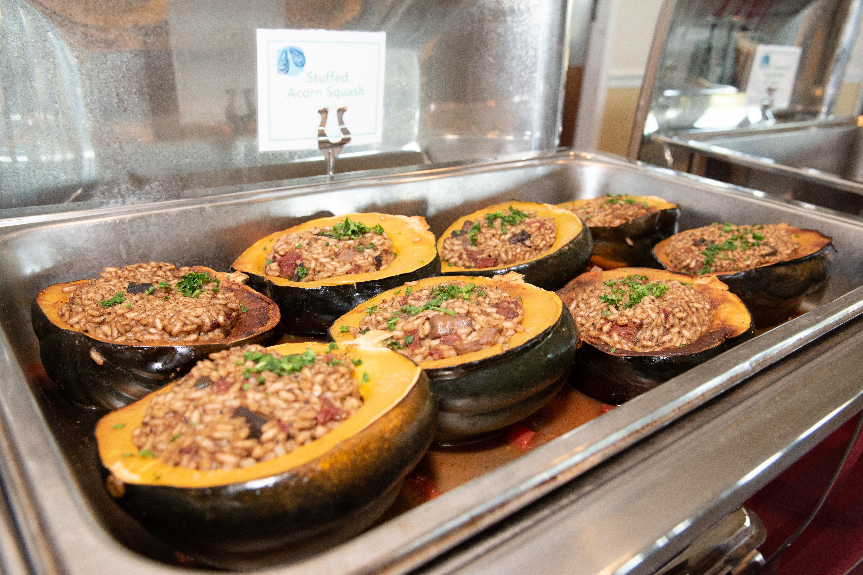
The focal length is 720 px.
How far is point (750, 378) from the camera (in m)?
0.308
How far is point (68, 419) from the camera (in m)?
0.347
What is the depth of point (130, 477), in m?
0.244
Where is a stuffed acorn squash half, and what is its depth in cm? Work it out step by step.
Position in the image: (269, 449)
Edges: (109, 488), (435, 410)
Apparent span = √((435 − 109)² + (488 − 410)²) = 335 px
Physical span ≈ 11.8 cm
Depth = focal length × physical span ÷ apparent span = 720 × 11.8 ÷ 335 = 25.4 cm
